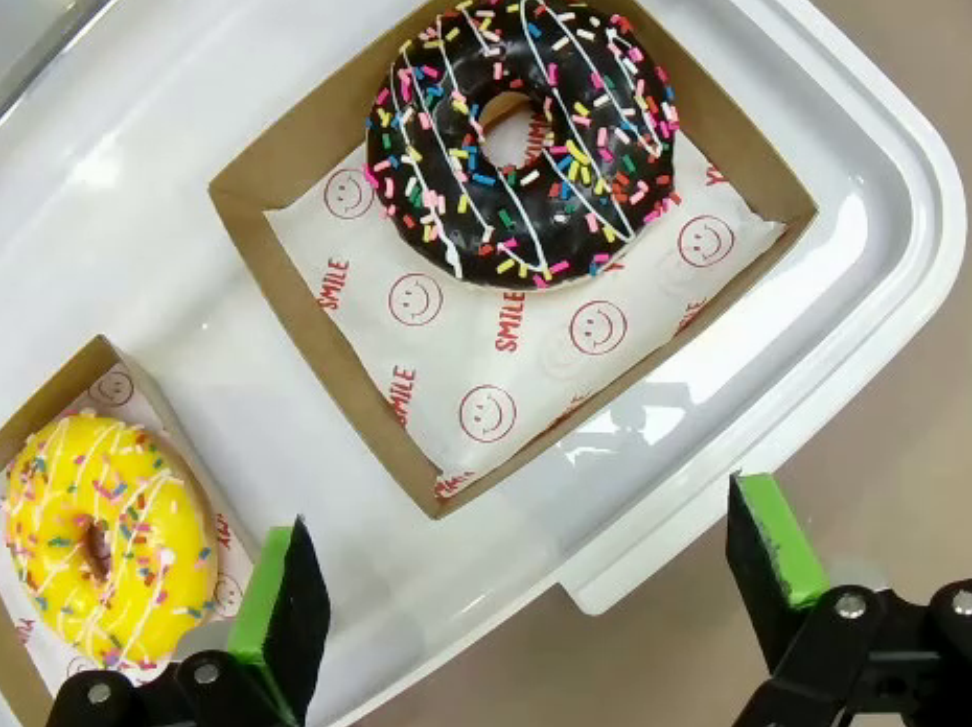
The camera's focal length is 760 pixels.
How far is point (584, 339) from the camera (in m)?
0.23
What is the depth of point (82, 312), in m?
0.27
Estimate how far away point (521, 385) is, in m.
0.23
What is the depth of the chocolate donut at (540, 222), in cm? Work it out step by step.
Real size ≈ 9.1 cm
Edges: (366, 138), (674, 138)
Size in pixels = 674 − 366 = 308 px
Distance = focal length × real size ÷ size in pixels = 760 × 9.1 ÷ 308 = 22.5 cm
